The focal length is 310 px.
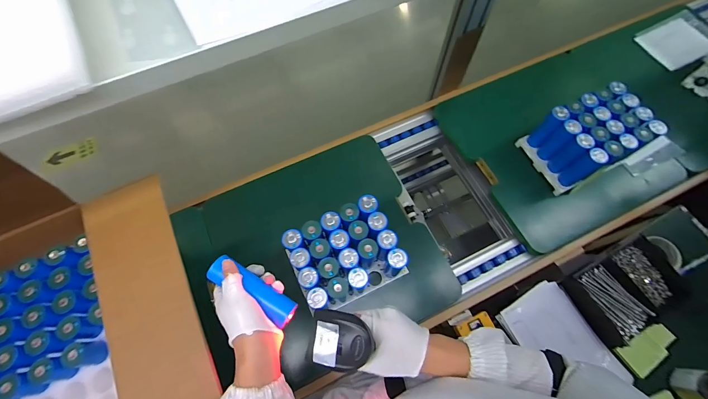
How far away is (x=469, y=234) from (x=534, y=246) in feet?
1.847

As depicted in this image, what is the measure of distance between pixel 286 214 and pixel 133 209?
450 millimetres

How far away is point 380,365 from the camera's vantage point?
0.414 m

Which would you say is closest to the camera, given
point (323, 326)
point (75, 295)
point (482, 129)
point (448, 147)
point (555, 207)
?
point (323, 326)

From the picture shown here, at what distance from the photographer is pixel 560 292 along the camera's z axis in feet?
2.430

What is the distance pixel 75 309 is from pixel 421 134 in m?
0.907

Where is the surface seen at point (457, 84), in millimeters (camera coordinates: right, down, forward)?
(310, -344, 942)

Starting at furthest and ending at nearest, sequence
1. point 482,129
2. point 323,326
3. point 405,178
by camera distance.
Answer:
point 405,178, point 482,129, point 323,326

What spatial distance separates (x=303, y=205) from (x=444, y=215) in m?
0.652

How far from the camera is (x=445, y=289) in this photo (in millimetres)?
762

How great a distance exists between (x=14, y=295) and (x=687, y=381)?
1307 mm

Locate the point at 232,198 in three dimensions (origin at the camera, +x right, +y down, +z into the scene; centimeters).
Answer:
(-34.6, -0.2, 89.7)

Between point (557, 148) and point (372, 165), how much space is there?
46.8 cm

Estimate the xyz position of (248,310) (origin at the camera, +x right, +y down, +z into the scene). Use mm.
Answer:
(-136, 144, 405)

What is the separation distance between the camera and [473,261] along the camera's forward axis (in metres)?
0.788

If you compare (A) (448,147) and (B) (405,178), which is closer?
(A) (448,147)

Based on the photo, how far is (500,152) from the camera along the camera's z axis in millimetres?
874

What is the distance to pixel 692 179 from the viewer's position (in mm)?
798

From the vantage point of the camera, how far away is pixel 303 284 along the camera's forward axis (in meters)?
0.593

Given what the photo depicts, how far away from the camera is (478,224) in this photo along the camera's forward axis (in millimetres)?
1289

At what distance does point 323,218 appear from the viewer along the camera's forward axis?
642 millimetres

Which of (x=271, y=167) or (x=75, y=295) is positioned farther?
(x=271, y=167)

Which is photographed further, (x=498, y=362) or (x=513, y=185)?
(x=513, y=185)
